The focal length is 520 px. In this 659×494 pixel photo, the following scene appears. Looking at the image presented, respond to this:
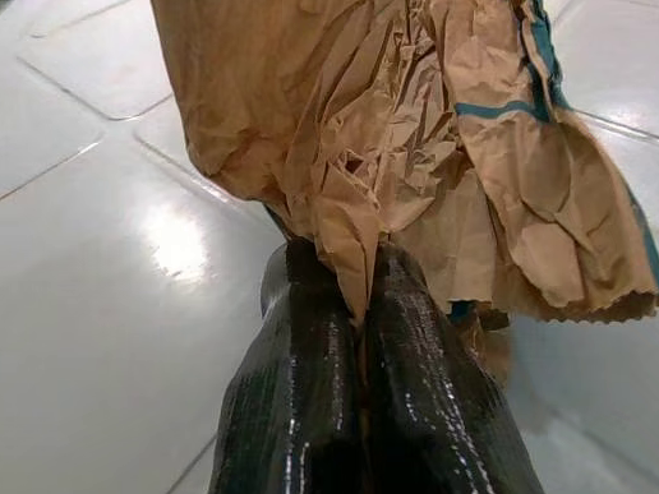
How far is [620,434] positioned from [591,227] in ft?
0.107

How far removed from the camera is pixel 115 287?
0.116 metres

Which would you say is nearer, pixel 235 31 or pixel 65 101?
pixel 235 31

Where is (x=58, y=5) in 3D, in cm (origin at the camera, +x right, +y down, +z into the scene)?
(-15.6, -13.8, 28.3)

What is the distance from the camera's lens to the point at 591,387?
0.088 m

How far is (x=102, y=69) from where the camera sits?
213 mm

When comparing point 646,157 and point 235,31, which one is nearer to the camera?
point 235,31

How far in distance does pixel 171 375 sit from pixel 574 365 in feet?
0.232

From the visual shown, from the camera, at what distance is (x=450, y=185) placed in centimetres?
9.9

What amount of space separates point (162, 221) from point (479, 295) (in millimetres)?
83

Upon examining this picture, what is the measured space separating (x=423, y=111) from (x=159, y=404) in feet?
0.245

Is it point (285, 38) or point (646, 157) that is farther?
point (646, 157)

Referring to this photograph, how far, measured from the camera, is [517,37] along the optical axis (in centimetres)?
12.4

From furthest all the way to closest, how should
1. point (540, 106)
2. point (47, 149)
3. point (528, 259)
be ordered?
point (47, 149) > point (540, 106) > point (528, 259)

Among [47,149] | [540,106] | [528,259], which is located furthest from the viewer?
[47,149]

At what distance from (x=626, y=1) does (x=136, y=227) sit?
0.229 meters

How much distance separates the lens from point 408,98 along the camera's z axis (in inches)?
4.12

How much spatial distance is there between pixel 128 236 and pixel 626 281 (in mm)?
108

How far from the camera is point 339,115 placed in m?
0.094

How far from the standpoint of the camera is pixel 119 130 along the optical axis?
6.84 inches

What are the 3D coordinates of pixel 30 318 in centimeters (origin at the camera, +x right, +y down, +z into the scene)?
(-6.7, 1.6, 11.3)

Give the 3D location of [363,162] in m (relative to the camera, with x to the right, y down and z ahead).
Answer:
(0.006, -0.016, 0.096)

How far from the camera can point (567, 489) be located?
81mm
